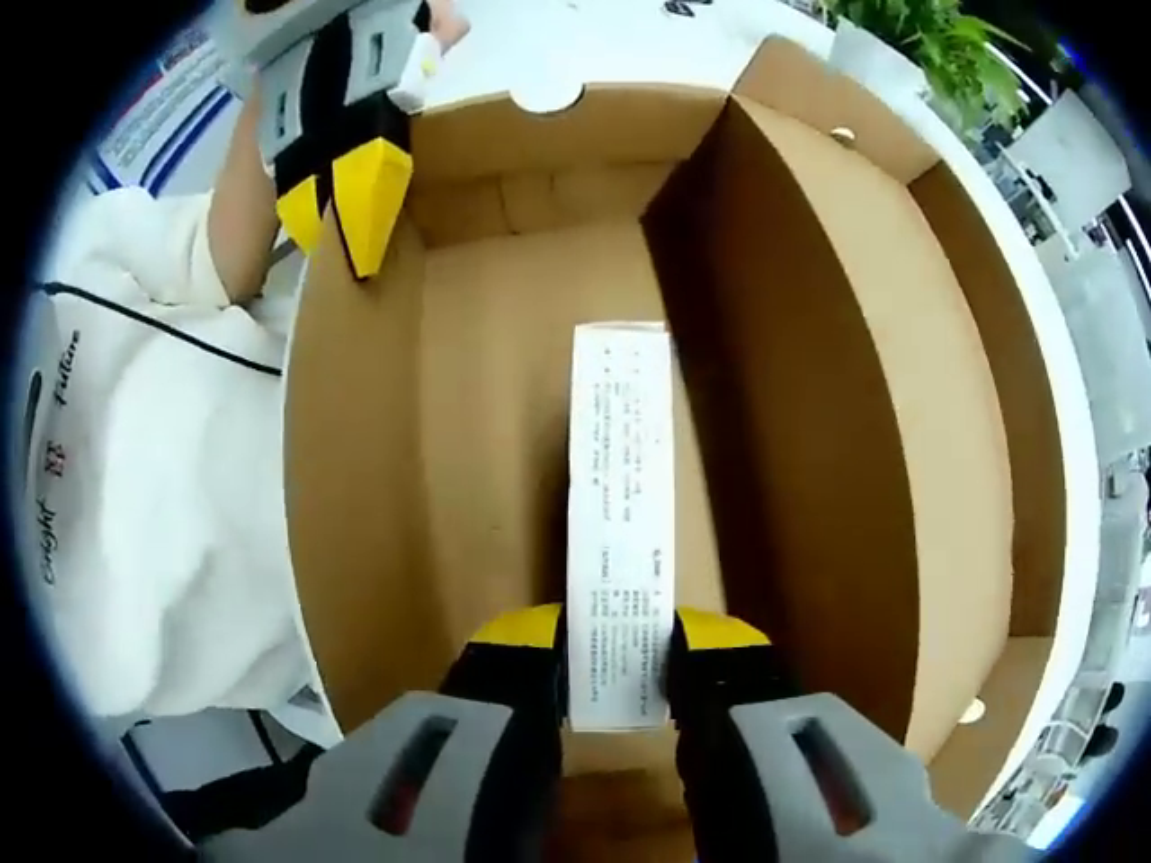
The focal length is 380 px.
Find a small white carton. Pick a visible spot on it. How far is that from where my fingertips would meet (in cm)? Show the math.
Where the fingertips would meet: pixel (637, 592), depth ≈ 12.8 cm
Small white carton: pixel (617, 504), depth ≈ 9.5 cm
Ahead = object depth − fingertip depth = 9.5 − 12.8 = -3.3 cm
Right of the fingertips ≈ -0.8 cm
Down from the fingertips ≈ -3.9 cm
Total distance = √(ahead² + right² + down²) = √((-3.3)² + (-0.8)² + (-3.9)²) = 5.2 cm
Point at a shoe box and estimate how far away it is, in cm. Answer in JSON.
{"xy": [358, 468], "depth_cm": 10.6}
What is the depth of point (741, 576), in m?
0.157
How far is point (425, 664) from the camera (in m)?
0.122
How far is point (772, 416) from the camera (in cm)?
14.5
